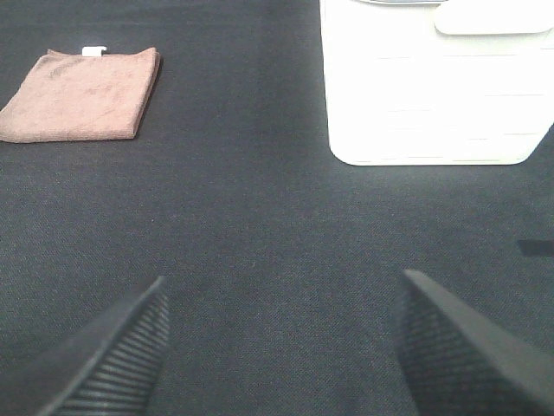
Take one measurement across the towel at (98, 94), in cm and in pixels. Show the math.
Actual size ≈ 17.4 cm
Edge pixels: (13, 97), (149, 93)
Size in the image = √((149 - 13)² + (97 - 93)²) = 136 px
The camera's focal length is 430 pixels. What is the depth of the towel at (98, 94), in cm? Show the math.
Depth = focal length · actual size / size in the image = 430 · 17.4 / 136 = 55.0 cm
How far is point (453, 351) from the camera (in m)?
0.09
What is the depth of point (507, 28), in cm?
31.3
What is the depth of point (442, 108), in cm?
39.1
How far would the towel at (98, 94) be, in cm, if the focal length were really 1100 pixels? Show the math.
Depth = focal length · actual size / size in the image = 1100 · 17.4 / 136 = 140.7 cm
